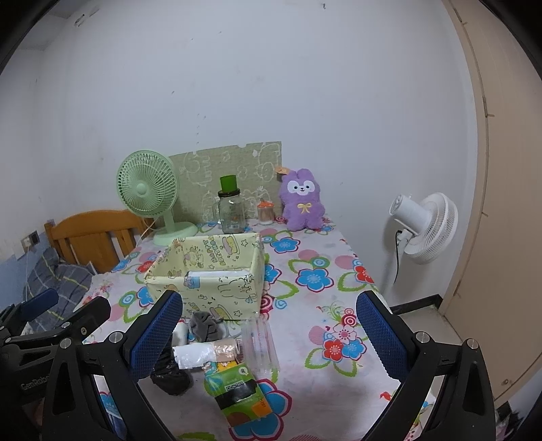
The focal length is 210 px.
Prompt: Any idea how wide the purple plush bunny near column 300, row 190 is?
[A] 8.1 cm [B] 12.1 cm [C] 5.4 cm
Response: [B] 12.1 cm

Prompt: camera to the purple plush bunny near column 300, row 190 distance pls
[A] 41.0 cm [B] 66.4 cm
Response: [B] 66.4 cm

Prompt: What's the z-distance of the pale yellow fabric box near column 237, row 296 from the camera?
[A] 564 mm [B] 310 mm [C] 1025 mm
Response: [B] 310 mm

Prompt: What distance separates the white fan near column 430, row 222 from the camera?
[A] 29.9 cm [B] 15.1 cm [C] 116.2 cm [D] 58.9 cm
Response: [D] 58.9 cm

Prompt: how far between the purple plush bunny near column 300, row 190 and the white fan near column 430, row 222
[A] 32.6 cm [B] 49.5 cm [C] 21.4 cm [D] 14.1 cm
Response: [B] 49.5 cm

